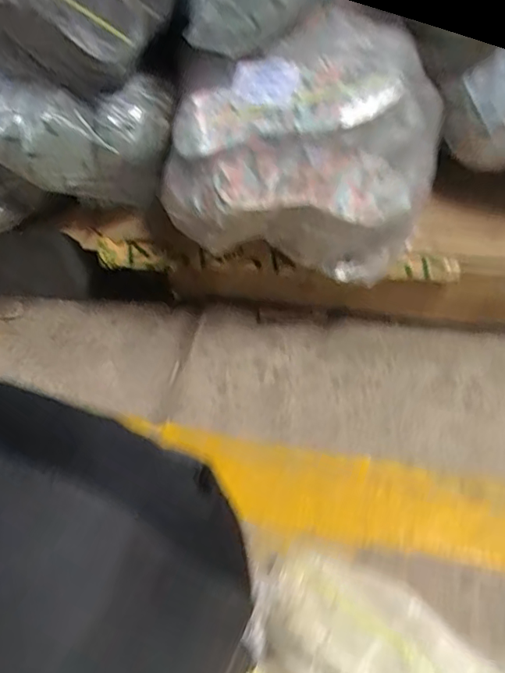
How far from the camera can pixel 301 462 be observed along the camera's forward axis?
71.2cm

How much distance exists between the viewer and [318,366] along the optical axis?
2.561 feet

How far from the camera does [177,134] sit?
2.100ft

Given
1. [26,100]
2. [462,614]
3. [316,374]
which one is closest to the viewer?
[462,614]

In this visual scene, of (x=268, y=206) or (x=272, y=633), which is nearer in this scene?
(x=272, y=633)

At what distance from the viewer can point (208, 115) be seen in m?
0.614

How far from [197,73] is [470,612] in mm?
652

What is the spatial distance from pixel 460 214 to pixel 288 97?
32.5 centimetres

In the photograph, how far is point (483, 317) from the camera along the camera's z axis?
31.18 inches

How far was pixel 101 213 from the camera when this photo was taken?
75.2 centimetres

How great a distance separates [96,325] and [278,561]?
0.472 meters

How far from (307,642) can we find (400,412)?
35.7 centimetres

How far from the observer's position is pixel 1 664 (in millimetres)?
170

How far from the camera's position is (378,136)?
614 millimetres

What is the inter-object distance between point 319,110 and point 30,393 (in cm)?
46.8

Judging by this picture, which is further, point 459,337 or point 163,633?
point 459,337

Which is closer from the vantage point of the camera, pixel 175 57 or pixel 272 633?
pixel 272 633

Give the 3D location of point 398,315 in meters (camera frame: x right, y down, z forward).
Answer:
(0.223, -0.032, 0.813)

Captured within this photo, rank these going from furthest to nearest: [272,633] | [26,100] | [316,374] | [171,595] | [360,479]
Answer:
1. [316,374]
2. [360,479]
3. [26,100]
4. [272,633]
5. [171,595]

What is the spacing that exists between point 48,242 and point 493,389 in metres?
0.662

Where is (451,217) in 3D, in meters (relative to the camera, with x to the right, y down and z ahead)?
(0.283, -0.169, 0.756)

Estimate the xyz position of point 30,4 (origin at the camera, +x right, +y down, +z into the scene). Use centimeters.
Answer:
(-23.3, -34.9, 55.7)

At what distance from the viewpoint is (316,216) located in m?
0.626
